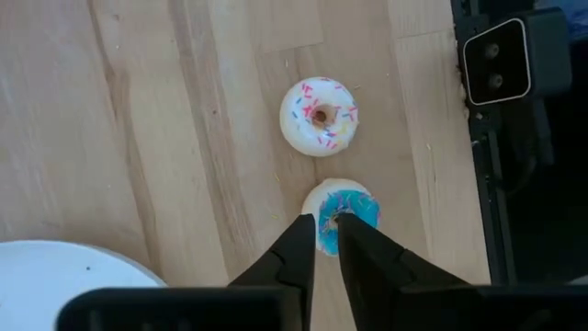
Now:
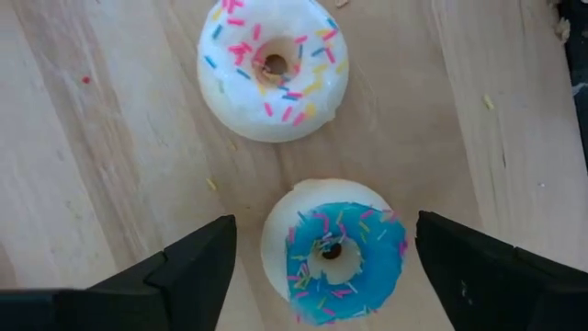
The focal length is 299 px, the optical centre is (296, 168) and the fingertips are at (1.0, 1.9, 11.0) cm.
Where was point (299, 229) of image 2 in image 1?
[327, 202]
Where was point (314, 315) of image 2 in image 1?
[330, 248]
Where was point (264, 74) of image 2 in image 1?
[315, 121]
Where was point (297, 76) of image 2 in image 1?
[333, 125]
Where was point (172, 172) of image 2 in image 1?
[255, 168]
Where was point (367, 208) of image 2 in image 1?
[363, 193]
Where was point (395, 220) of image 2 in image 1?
[375, 201]
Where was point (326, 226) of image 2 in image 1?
[340, 202]
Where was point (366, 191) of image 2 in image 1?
[360, 186]
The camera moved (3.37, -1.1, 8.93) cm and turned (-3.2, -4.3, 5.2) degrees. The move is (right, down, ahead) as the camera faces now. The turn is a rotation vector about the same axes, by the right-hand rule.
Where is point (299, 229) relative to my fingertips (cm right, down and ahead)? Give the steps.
Same point in image 1: (327, 202)
Lens distortion: small
Without the rotation = (327, 202) rotated by (3.2, 4.3, -5.2) degrees = (352, 181)
Parallax in x = 352 − 299 = 53 px
Pixels from centre = 352 − 296 = 56 px
Depth = (focal length × move right − pixels from centre × move ahead) / parallax = (299 × 3.37 − 56 × 8.93) / 53 = (1007.63 − 500.08) / 53 = 507.55 / 53 = 9.6 cm
Right of the camera = (x − centre x) × depth / focal length = (299 − 296) × 9.6 / 299 = 0.1 cm
Down from the camera = (y − centre y) × depth / focal length = (229 − 168) × 9.6 / 299 = 2.0 cm
From the fingertips = (right, down, depth) − fingertips = (0.1, 2.0, 9.6) − (1.0, 1.9, 11.0) = (-0.9, 0.1, -1.4) cm
Is that point where the fingertips would close? yes
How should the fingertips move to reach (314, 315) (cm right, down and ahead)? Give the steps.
Same point in image 1: (330, 248)
Lens distortion: small
Without the rotation = (330, 248) rotated by (3.2, 4.3, -5.2) degrees = (359, 227)
Parallax in y = 227 − 315 = -88 px
Pixels from centre = 227 − 168 = 59 px
Depth = (focal length × move down − pixels from centre × move ahead) / parallax = (299 × (-1.1) − 59 × 8.93) / (-88) = (-328.9 − 526.87) / (-88) = -855.77 / (-88) = 9.7 cm
Right of the camera = (x − centre x) × depth / focal length = (314 − 296) × 9.7 / 299 = 0.6 cm
Down from the camera = (y − centre y) × depth / focal length = (315 − 168) × 9.7 / 299 = 4.8 cm
From the fingertips = (right, down, depth) − fingertips = (0.6, 4.8, 9.7) − (1.0, 1.9, 11.0) = (-0.4, 2.9, -1.3) cm
Is that point where the fingertips would close? no
